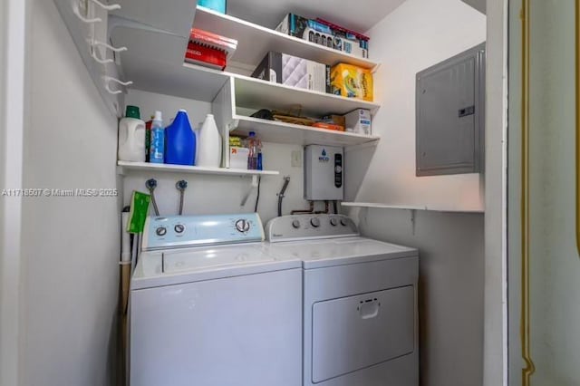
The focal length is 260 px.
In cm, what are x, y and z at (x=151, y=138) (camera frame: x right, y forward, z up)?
(-76, 143, 30)

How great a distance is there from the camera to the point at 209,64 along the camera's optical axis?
142 centimetres

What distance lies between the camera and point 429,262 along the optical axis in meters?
1.54

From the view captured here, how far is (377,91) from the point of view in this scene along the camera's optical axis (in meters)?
1.89

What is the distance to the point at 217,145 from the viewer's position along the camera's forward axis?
1539mm

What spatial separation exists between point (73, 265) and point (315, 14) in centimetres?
190

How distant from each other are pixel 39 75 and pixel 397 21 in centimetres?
198

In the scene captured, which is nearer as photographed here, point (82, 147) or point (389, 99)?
point (82, 147)

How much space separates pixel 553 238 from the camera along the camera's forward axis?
1.32 feet

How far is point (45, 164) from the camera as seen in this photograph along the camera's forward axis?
19.2 inches

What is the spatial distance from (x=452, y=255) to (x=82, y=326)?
1.63 m

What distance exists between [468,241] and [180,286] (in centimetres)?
139

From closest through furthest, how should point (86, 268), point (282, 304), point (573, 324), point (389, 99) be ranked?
point (573, 324) < point (86, 268) < point (282, 304) < point (389, 99)

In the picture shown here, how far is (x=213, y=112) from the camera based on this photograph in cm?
179

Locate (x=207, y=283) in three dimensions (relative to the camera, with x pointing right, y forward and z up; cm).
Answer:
(-33, 104, -36)

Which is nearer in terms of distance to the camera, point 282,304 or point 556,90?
point 556,90

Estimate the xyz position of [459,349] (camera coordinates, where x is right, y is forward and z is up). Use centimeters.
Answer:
(91, 139, -84)

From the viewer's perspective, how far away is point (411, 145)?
162cm

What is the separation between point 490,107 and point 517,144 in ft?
0.29

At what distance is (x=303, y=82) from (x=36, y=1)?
1414 millimetres

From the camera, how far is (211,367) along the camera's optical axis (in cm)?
103

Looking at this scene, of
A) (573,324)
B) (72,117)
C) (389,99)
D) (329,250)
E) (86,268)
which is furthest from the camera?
(389,99)

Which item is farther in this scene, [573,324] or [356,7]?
[356,7]
